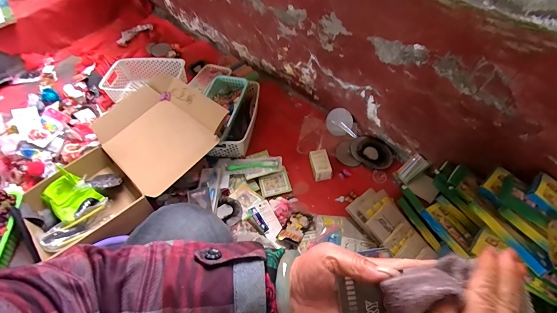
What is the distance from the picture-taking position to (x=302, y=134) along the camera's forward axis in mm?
1029

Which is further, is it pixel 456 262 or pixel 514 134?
pixel 514 134

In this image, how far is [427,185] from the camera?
89.1 centimetres

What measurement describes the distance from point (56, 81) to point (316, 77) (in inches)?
48.57

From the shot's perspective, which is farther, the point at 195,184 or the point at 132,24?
the point at 132,24

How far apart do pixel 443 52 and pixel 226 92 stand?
68.0 cm

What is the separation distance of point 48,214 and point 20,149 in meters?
0.285

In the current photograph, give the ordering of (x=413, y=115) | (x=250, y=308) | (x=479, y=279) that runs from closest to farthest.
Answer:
(x=479, y=279) → (x=250, y=308) → (x=413, y=115)

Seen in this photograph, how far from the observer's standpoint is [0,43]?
1.412m

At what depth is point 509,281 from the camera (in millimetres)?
246

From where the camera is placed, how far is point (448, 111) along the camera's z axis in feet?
2.421

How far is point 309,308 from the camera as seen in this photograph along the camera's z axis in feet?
0.932

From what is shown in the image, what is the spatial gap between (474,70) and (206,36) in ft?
3.663

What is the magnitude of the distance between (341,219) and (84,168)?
85.8 cm

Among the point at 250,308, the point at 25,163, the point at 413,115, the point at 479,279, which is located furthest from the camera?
the point at 25,163

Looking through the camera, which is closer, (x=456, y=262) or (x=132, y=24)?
(x=456, y=262)

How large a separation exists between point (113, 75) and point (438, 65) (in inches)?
46.87

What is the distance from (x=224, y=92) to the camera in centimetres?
107.0

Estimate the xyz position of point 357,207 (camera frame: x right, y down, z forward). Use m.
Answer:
(0.208, 0.134, 0.795)

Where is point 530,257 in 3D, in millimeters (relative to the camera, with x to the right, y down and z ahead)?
(519, 208, 627)

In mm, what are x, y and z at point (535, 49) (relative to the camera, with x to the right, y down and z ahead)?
(442, -184, 523)

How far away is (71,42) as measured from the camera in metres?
1.579

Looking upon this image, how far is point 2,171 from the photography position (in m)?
1.042
